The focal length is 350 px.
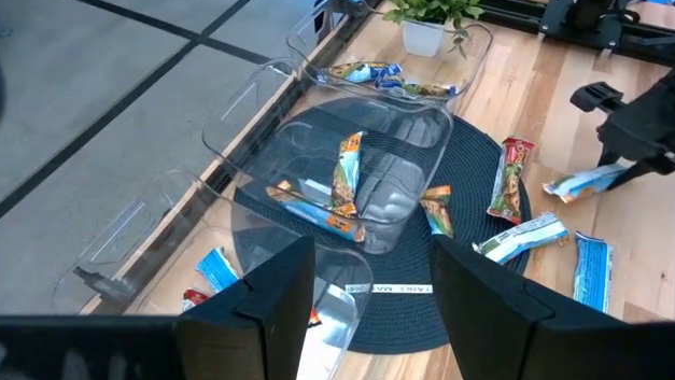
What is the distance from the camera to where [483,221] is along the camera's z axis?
0.43m

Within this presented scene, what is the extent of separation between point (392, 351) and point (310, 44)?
1.576 ft

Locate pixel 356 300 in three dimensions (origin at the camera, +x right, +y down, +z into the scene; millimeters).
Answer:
(22, 124, 388)

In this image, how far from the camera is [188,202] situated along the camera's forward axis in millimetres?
451

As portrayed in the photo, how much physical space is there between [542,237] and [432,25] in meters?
0.35

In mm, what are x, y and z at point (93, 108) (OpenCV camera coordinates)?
(-1262, -423, 1806)

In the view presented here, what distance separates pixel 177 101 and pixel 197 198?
1557 mm

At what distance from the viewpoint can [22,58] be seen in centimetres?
206.1

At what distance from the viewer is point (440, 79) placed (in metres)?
0.58

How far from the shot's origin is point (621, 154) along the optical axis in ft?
1.19

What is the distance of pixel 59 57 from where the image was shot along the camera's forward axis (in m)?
2.05

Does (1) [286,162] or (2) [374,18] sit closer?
(1) [286,162]

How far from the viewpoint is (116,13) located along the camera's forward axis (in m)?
2.30

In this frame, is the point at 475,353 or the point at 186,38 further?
the point at 186,38

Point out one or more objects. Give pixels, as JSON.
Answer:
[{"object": "clear bins", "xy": [366, 156]}]

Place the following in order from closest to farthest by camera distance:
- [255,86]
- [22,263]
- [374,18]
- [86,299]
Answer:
[86,299]
[255,86]
[374,18]
[22,263]

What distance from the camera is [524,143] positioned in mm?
463

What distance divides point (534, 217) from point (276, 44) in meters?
1.92
